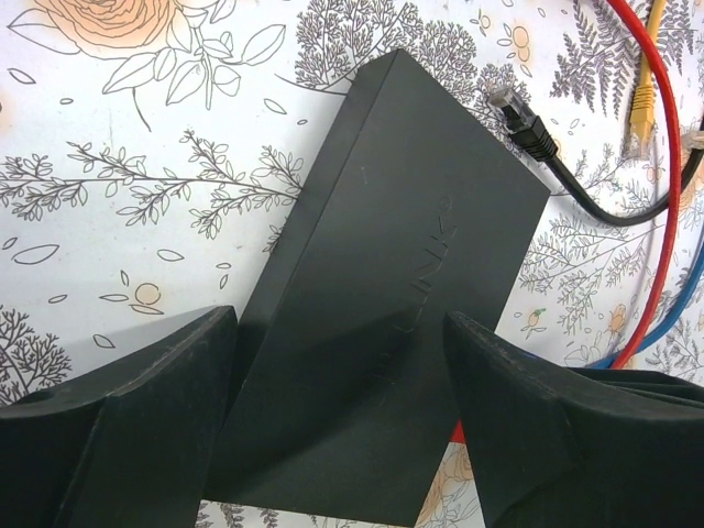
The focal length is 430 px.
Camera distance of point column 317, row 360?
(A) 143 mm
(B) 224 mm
(A)
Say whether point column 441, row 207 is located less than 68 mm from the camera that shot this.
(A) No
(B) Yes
(A)
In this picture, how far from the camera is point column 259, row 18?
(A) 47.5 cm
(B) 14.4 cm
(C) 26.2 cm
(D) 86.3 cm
(B)
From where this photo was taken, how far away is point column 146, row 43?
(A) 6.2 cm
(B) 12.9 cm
(B)
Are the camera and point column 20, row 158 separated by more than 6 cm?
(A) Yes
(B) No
(A)
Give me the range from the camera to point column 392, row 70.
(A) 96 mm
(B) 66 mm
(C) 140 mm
(C)
